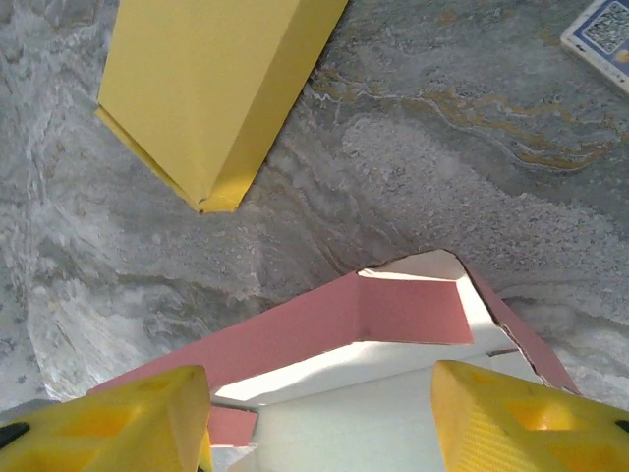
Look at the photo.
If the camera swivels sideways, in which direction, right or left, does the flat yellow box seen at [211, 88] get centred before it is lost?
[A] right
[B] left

B

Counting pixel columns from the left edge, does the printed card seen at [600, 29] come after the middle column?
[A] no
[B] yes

B

